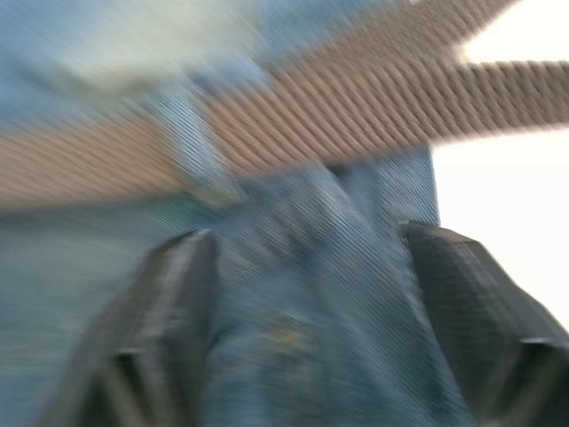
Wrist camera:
(1) Is it pixel <434, 238> or pixel <335, 244> that's closer to the camera?
Solution: Pixel <434, 238>
(2) Based on this photo, what's the distance between pixel <434, 238> and pixel <188, 284> in cm?
Solution: About 5.7 cm
(3) Could you work out the distance between pixel <172, 401> and pixel <409, 207> in cm?
Solution: About 8.5 cm
(4) Let me check the distance from pixel <176, 255> to pixel <117, 318>. Report lengths in cm.
Solution: About 1.8 cm
(5) Camera distance of pixel <176, 255> in cm?
Solution: About 7.6 cm
(6) Can you tell how much farther the camera is from pixel <409, 207> than from pixel <172, 401> in cm?
Solution: About 4.9 cm
(7) I need to know if pixel <117, 318> is closer than 3 cm to the camera.
Solution: No
(8) depth of pixel <188, 284>
Report lengths in cm.
Solution: About 7.1 cm
